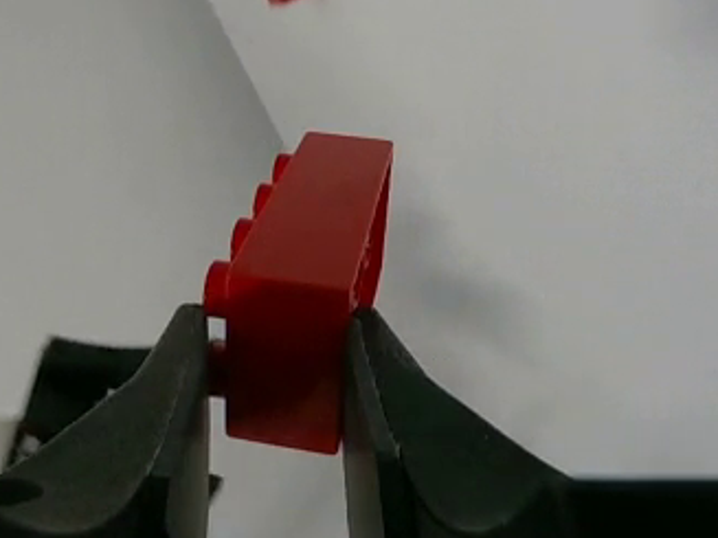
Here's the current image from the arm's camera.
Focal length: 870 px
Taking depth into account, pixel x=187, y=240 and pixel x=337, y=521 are 37.5 centimetres apart.
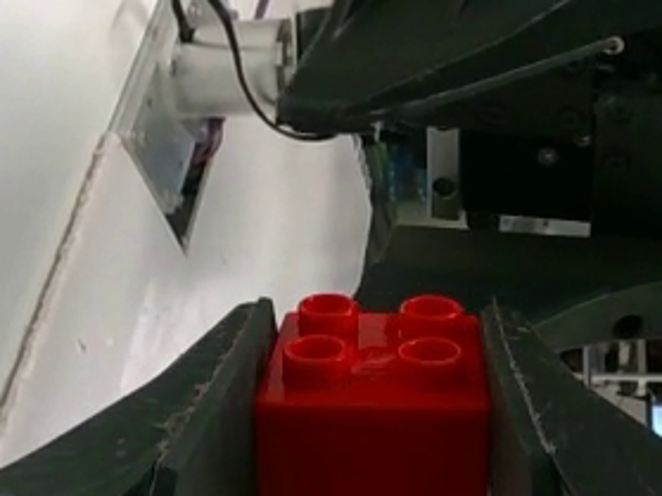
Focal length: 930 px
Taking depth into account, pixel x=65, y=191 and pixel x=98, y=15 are 11.0 centimetres apart.
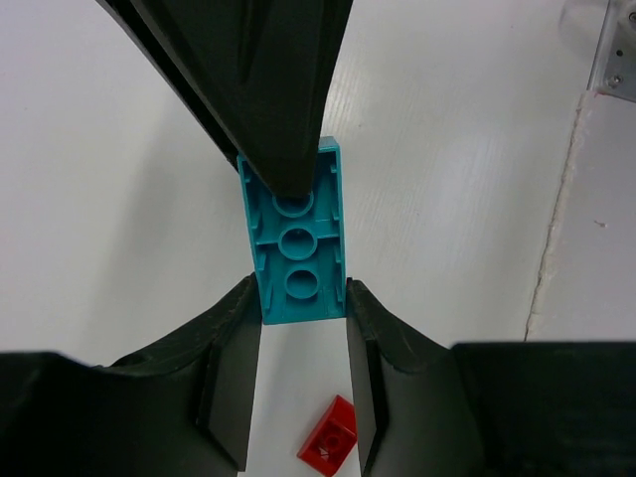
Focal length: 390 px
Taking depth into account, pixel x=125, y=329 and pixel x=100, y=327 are 2.2 centimetres apart.
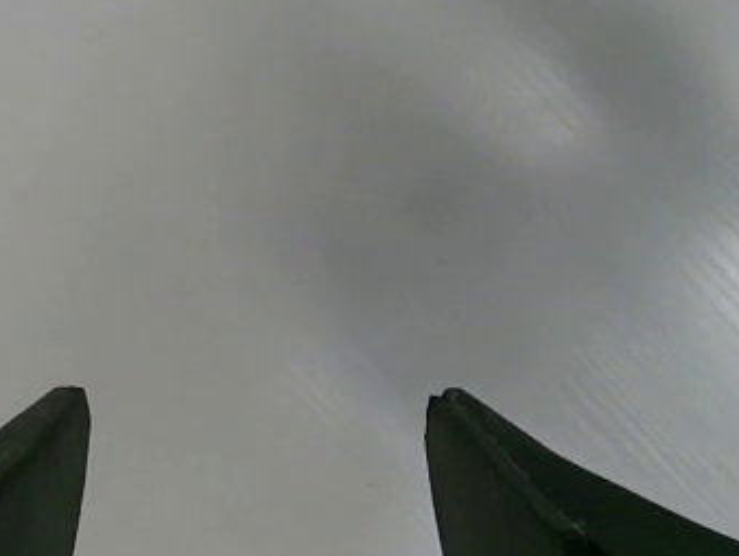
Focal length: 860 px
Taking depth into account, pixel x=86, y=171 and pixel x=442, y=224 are 14.0 centimetres apart.
